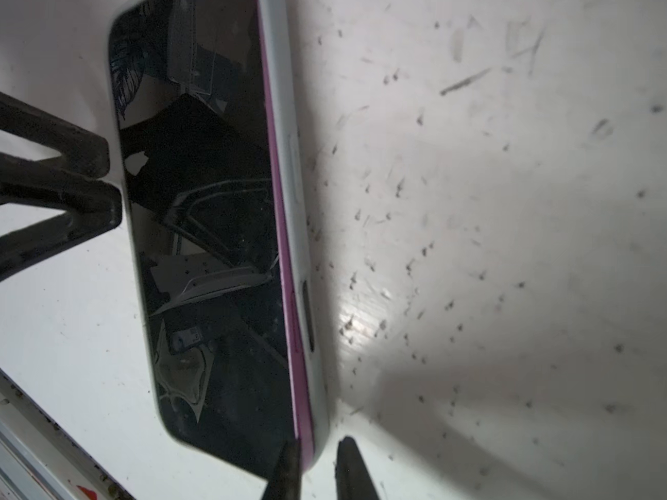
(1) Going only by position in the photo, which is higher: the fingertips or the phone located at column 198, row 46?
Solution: The phone located at column 198, row 46.
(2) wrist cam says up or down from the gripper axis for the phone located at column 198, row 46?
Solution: Up.
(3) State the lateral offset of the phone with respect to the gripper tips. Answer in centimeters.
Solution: Left by 3.3 cm.
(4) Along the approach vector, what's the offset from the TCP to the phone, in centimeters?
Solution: 5.3 cm.
